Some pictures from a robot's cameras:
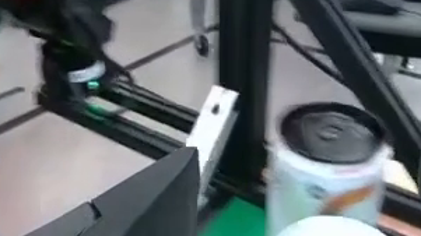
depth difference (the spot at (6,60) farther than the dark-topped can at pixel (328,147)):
2510 millimeters
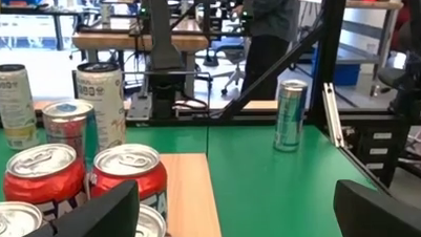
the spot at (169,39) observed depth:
743 millimeters
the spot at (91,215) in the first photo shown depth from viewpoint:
74 millimeters
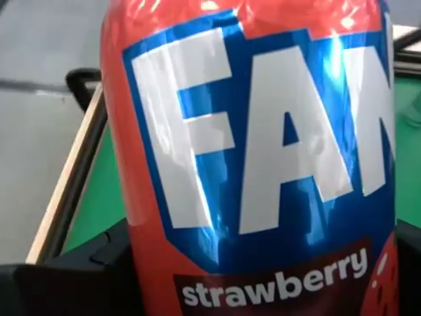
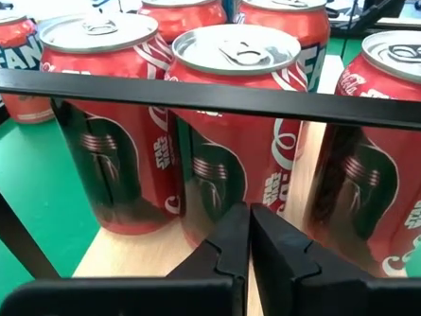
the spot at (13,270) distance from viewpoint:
247 millimeters
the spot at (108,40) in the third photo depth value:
66 millimeters
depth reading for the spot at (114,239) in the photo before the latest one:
73 millimeters
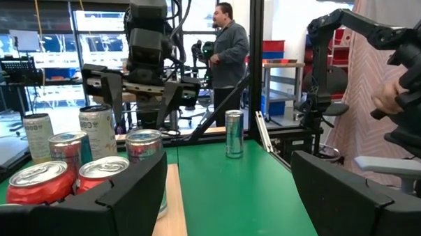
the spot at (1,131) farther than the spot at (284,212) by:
3106 millimeters
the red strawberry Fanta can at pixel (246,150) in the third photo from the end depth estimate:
54 millimeters
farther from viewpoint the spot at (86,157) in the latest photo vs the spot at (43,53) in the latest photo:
the spot at (43,53) in the latest photo
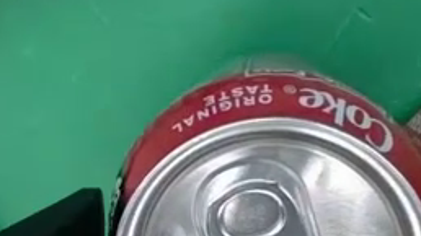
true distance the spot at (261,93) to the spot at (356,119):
17 millimeters
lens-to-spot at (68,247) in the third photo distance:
452 millimeters
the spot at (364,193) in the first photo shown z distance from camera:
200 millimeters
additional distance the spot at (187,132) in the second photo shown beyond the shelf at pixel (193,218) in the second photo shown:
356 millimeters
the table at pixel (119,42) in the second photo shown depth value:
1881 millimeters
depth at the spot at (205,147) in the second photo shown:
703 millimeters
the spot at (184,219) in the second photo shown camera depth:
409 millimeters
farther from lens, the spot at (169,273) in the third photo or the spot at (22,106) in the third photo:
the spot at (22,106) in the third photo
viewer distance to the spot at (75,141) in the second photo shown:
350 millimeters
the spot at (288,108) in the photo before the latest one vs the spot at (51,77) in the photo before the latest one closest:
the spot at (51,77) in the photo before the latest one
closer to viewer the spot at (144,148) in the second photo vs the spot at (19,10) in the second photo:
the spot at (144,148) in the second photo
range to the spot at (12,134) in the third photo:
1652 millimeters
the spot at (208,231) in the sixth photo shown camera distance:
92 millimeters
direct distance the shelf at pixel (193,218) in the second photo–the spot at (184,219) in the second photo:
12 millimeters
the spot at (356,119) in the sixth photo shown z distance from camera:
91 millimeters
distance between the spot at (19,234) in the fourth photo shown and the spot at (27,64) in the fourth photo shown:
304 millimeters
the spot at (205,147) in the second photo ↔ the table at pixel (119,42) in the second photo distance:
1362 millimeters
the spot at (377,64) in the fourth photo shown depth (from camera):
109 millimeters
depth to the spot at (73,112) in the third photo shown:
1723 millimeters
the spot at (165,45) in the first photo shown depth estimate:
2876 millimeters
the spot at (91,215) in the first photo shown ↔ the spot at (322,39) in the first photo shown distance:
250 millimeters
